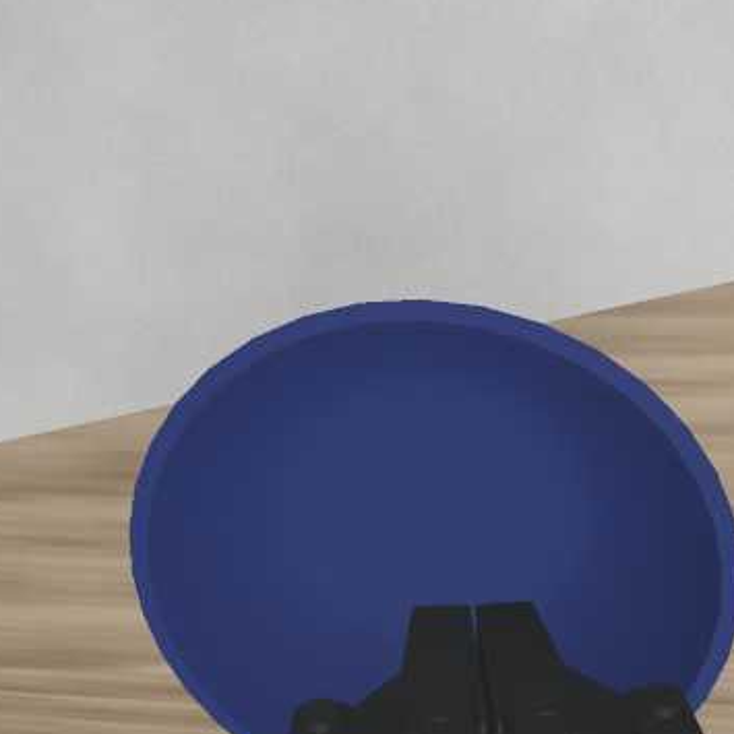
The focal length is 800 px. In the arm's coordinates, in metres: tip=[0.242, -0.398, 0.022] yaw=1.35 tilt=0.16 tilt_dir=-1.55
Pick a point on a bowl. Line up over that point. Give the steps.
Bowl: pixel (422, 505)
Going straight down, the gripper lands at: (479, 555)
Gap right in the image ≈ -0.010 m
Gap up in the image ≈ 0.010 m
Image right, in the arm's axes = (cos(yaw), sin(yaw)) = (cos(1.35), sin(1.35)) = (0.219, 0.976)
Image up, in the arm's axes = (-sin(yaw), cos(yaw)) = (-0.976, 0.219)
Move = gap right × image right + gap up × image up = -0.010 × (0.219, 0.976) + 0.010 × (-0.976, 0.219) = (-0.012, -0.008) m
Goal = tip + move = (0.242, -0.398) + (-0.012, -0.008) = (0.230, -0.406) m
Length of the move = √((-0.012)² + (-0.008)²) = 0.014 m
Already lined up (within 0.02 m)? 0.014 < 0.02, so yes
